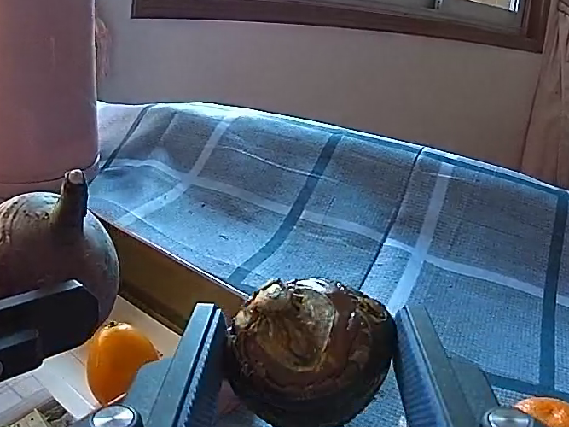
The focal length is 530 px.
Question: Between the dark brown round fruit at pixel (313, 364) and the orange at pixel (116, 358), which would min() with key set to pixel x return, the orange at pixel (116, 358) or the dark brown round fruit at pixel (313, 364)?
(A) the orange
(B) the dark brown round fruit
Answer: (A) the orange

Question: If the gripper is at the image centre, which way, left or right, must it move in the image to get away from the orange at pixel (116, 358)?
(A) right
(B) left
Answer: (A) right

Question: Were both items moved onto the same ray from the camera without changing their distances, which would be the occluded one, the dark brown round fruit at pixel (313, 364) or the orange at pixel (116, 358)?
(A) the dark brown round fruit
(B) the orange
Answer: (B) the orange

